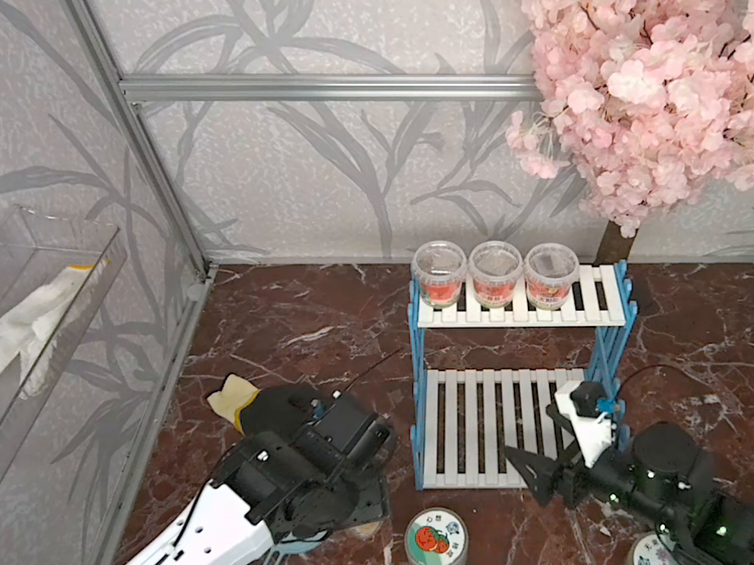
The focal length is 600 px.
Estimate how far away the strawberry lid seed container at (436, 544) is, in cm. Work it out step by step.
Edges: (403, 544), (469, 544)
Real span ≈ 8.7 cm
Span in pixels = 469 - 403 = 66 px
Distance from the camera = focal length * real span / span in pixels = 600 * 8.7 / 66 = 79.1 cm
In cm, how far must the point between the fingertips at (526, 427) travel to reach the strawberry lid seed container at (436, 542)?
19.9
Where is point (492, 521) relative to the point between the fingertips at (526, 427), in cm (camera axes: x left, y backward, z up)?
3.5, -14.6, -16.8
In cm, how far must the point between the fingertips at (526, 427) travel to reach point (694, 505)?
22.9
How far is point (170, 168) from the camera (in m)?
1.08
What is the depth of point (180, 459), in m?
0.96
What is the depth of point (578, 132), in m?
0.77
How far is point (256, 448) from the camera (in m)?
0.52
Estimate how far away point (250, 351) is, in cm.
109.1
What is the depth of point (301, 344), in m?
1.10
